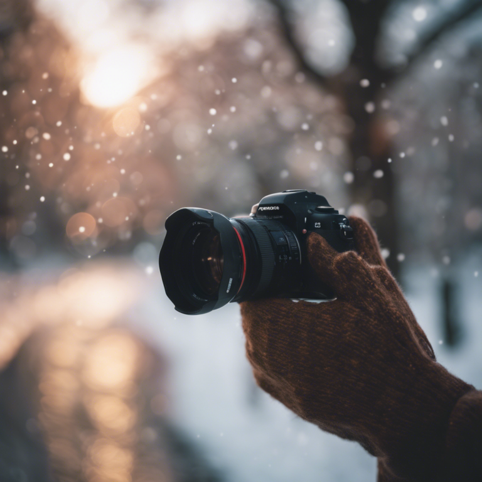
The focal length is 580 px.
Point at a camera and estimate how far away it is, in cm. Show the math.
Pixel: (249, 251)
Edge pixels: (160, 273), (351, 228)
Size in pixels = √((351 - 160)² + (273 - 228)²) = 196 px
Real size ≈ 19.3 cm
Depth = focal length × real size / size in pixels = 580 × 19.3 / 196 = 57.1 cm
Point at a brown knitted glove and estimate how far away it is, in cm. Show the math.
Pixel: (356, 360)
Edge pixels: (309, 238), (437, 479)
Size in pixels = √((437 - 309)² + (479 - 238)²) = 273 px
Real size ≈ 24.0 cm
Depth = focal length × real size / size in pixels = 580 × 24.0 / 273 = 51.0 cm
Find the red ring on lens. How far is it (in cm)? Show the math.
Pixel: (243, 258)
Edge pixels: (235, 228), (238, 292)
Size in pixels = √((238 - 235)² + (292 - 228)²) = 64 px
Real size ≈ 6.0 cm
Depth = focal length × real size / size in pixels = 580 × 6.0 / 64 = 54.4 cm
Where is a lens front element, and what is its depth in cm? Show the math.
Pixel: (208, 260)
Edge pixels: (206, 227), (208, 294)
Size in pixels = √((208 - 206)² + (294 - 227)²) = 67 px
Real size ≈ 6.7 cm
Depth = focal length × real size / size in pixels = 580 × 6.7 / 67 = 58.0 cm
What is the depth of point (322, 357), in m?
0.512
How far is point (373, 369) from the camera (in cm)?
49.4
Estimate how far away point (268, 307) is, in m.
0.550
